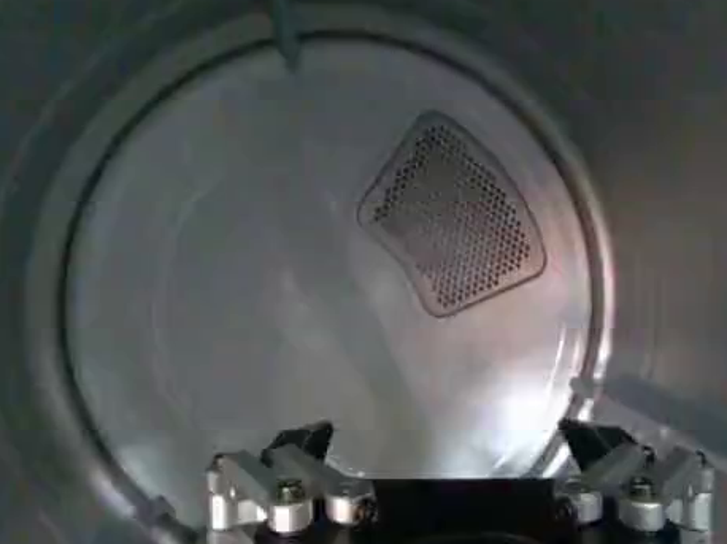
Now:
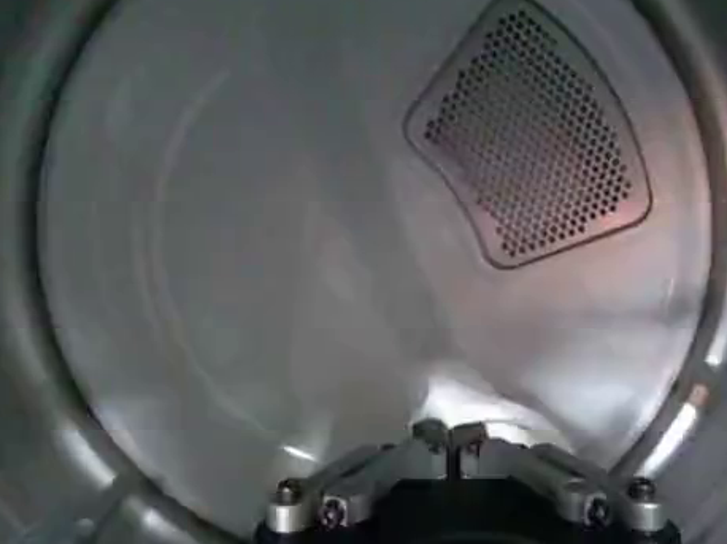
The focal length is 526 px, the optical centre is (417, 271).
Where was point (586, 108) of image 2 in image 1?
[493, 193]
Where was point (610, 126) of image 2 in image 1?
[511, 204]
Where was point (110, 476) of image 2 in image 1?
[130, 509]
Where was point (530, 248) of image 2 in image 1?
[459, 299]
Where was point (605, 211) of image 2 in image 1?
[512, 268]
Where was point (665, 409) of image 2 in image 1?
[571, 408]
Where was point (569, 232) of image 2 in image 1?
[486, 285]
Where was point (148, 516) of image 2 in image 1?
[164, 539]
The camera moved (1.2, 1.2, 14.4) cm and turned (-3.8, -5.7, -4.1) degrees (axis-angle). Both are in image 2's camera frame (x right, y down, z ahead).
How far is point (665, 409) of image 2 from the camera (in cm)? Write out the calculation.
Match in image 1: (571, 408)
Lens distortion: small
Without the rotation = (571, 408) rotated by (3.8, 5.7, 4.1) degrees = (617, 388)
Shift in x = 617 - 665 = -48 px
Pixels from centre = 617 - 417 = 200 px
Depth = (focal length * move right - pixels from centre * move ahead) / shift = (526 * 1.2 - 200 * 14.4) / (-48) = (631.2 - 2880) / (-48) = -2248.8 / (-48) = 46.9 cm
